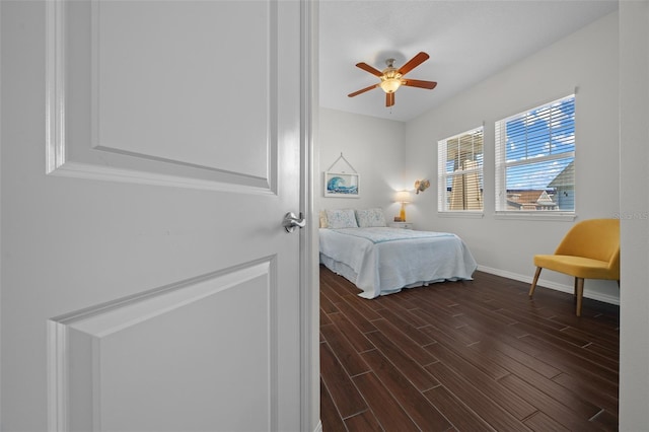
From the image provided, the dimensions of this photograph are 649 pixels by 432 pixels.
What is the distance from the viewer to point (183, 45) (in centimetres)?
47

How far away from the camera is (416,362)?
1.54 m

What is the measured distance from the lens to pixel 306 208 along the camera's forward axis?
0.85 meters

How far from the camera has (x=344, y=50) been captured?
3061 mm

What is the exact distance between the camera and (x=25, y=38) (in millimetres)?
279

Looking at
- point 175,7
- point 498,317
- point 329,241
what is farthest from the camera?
point 329,241

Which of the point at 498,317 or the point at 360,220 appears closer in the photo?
the point at 498,317

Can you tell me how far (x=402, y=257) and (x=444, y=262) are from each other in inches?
28.2

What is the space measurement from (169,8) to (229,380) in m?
0.77

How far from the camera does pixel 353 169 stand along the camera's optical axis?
510cm

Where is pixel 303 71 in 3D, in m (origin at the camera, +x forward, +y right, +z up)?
(0.83, -0.07, 0.49)

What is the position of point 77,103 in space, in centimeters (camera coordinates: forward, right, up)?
(33, -33, 15)

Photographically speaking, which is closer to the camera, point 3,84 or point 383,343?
point 3,84

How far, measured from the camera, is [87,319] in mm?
331

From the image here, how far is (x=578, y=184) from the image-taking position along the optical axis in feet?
9.00

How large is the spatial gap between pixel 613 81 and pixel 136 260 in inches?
160

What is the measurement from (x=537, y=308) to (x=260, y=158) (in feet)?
9.84

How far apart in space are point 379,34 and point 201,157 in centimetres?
313

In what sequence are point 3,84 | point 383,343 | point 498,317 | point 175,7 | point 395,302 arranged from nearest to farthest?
point 3,84 < point 175,7 < point 383,343 < point 498,317 < point 395,302

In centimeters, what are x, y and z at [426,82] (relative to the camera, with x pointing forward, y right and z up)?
(306, 128, 168)

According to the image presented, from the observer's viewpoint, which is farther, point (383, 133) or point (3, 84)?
point (383, 133)

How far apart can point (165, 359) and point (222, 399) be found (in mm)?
190

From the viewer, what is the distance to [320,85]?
153 inches
